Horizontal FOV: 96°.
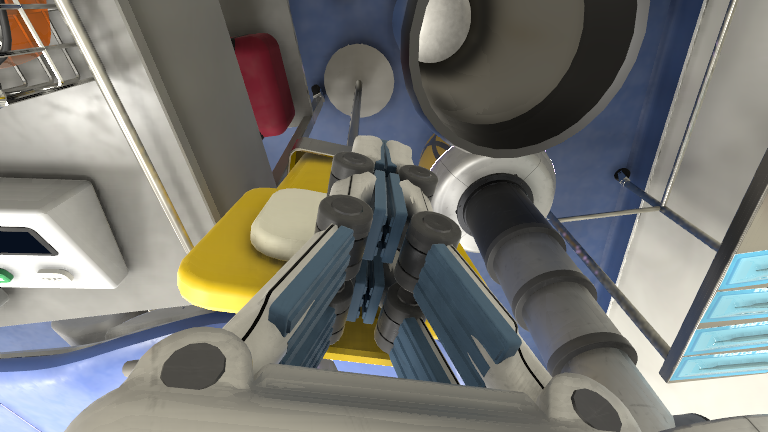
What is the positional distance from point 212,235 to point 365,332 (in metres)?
0.10

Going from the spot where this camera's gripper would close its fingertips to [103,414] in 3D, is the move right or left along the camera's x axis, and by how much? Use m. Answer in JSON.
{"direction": "left", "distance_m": 0.027}

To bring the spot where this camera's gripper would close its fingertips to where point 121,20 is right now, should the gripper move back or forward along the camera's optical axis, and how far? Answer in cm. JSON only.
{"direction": "forward", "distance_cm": 9.1}

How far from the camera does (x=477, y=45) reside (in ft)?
3.13

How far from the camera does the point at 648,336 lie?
725mm

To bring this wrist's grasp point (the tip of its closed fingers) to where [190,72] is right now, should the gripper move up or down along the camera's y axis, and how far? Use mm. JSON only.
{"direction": "up", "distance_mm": 129}

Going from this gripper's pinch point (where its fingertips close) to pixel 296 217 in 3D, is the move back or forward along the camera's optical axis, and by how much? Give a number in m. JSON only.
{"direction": "forward", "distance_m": 0.043}

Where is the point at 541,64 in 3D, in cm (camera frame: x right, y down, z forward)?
(28.3, -27.2, 62.6)

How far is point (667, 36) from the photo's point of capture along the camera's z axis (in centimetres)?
106.8

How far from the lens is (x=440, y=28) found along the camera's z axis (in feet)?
3.40

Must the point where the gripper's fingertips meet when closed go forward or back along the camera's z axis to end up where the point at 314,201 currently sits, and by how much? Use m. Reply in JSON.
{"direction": "forward", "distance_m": 0.073}

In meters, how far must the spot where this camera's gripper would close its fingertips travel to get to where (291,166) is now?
0.28

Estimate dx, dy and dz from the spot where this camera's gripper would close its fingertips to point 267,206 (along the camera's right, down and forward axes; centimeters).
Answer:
(-6.1, -0.1, 4.9)

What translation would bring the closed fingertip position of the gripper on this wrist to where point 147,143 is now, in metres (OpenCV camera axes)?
(-0.189, -0.055, 0.137)

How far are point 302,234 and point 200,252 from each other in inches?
1.84

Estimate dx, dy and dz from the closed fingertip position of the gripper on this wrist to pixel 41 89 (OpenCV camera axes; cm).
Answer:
(-21.2, -7.5, 7.2)

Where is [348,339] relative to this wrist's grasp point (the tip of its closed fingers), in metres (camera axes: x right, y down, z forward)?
(-0.009, 0.053, -0.012)

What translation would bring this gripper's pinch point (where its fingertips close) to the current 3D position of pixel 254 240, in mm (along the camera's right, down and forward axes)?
(-58, 17, 22)

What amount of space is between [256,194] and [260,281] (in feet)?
0.35

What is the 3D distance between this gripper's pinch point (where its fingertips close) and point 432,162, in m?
0.88
